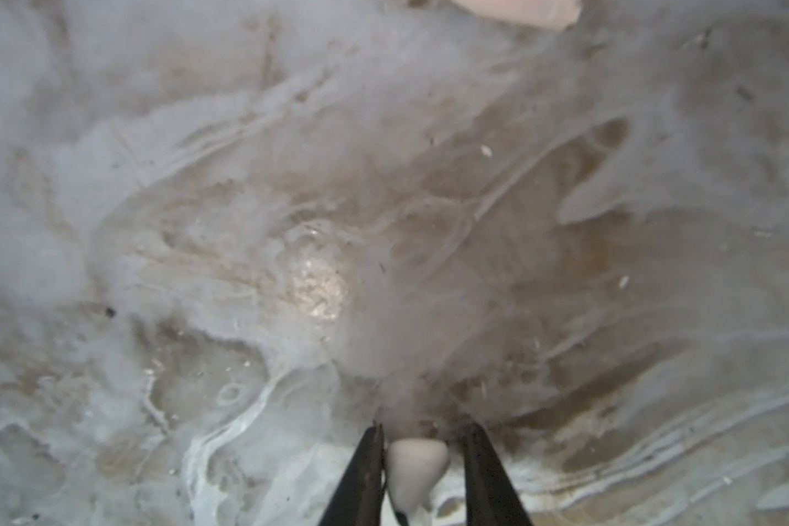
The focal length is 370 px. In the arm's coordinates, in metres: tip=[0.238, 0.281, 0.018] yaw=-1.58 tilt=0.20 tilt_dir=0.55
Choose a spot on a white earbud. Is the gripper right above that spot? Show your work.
White earbud: at (416, 471)
Going straight down, the gripper lands at: (419, 446)
Error right in the picture ≈ 0.000 m
Error up in the picture ≈ -0.004 m
Picture right, in the arm's axes = (cos(yaw), sin(yaw)) = (cos(-1.58), sin(-1.58)) = (-0.009, -1.000)
Picture up, in the arm's axes = (-sin(yaw), cos(yaw)) = (1.000, -0.009)
Move = error right × picture right + error up × picture up = 0.000 × (-0.009, -1.000) + (-0.004) × (1.000, -0.009) = (-0.004, 0.000) m
New position = tip + move = (0.238, 0.281) + (-0.004, 0.000) = (0.234, 0.281) m
Length of the move = √((-0.004)² + 0.000²) = 0.004 m
Lined up (within 0.02 m)? 0.004 < 0.02, so yes
